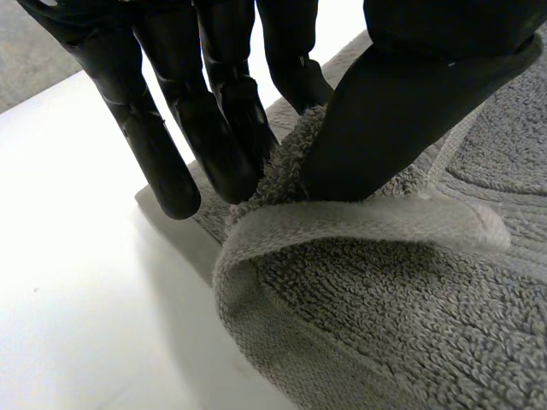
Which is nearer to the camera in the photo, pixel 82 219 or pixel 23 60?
pixel 82 219

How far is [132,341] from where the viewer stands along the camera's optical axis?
0.150 meters

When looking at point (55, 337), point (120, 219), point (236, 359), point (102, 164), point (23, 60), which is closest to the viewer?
point (236, 359)

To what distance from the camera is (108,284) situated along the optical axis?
0.179 m

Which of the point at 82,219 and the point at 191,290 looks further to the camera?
the point at 82,219

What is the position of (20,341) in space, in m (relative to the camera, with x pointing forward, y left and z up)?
(0.169, 0.129, -0.068)

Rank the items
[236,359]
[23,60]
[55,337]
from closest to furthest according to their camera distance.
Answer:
[236,359] < [55,337] < [23,60]

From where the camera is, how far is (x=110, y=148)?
0.965ft

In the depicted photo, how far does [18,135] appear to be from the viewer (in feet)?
1.307

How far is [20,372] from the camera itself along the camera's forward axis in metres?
0.156

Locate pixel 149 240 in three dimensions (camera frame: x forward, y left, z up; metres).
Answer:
(0.194, 0.072, -0.019)

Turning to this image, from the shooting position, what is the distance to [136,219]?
0.695 feet

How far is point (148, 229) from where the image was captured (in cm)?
20.1

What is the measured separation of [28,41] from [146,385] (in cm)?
55.7

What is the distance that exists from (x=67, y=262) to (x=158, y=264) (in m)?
0.067

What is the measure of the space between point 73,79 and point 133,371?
1.675ft

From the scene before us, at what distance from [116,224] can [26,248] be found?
0.226 feet

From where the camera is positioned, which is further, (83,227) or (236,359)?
(83,227)

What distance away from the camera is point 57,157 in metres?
0.316

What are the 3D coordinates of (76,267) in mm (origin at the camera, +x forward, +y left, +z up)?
(196, 116, -35)

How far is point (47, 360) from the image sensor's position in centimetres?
15.6

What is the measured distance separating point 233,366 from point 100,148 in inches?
9.86

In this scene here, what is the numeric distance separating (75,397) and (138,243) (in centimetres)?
8.1
